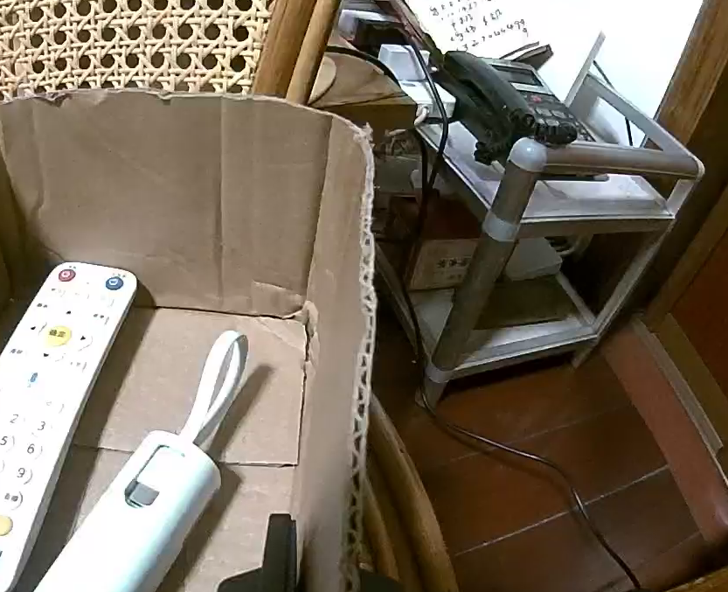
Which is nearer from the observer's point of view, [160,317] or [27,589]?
[27,589]

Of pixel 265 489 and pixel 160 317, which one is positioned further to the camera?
pixel 160 317

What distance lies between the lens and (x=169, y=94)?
17.9 cm

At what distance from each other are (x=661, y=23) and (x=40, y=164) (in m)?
0.820

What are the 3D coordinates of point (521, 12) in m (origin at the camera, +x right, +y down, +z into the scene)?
(0.247, -0.444, 0.728)

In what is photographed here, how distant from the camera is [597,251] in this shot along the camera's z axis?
837 millimetres

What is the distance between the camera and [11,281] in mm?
220

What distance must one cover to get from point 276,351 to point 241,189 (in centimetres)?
7.2

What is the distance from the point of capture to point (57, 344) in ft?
0.620

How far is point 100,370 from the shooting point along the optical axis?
0.626ft

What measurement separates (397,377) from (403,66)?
449mm

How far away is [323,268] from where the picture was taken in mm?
199

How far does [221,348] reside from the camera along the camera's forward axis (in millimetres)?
190

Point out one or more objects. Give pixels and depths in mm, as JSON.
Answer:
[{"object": "remote", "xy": [31, 425], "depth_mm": 162}]

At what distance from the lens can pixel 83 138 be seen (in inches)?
7.33

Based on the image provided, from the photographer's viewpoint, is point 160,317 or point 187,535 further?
point 160,317

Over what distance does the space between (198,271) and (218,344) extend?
5.0 cm

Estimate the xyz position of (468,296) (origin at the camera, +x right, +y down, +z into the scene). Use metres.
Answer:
(0.121, -0.002, 0.624)
